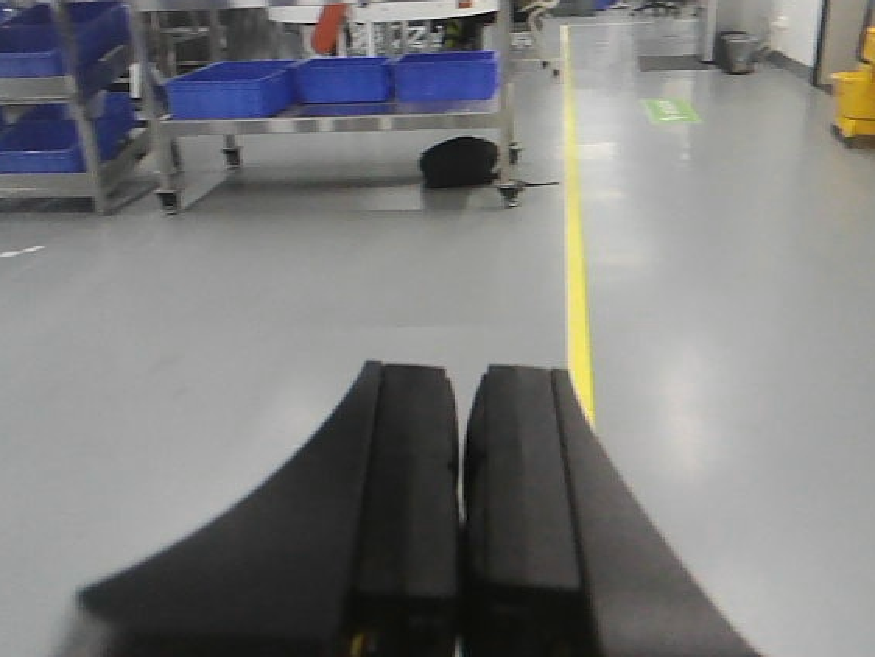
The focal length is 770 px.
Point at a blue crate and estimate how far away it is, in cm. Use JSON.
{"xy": [232, 89], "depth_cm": 310.1}
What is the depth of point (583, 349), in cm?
195.9
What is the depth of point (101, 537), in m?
1.410
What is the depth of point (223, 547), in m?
0.074
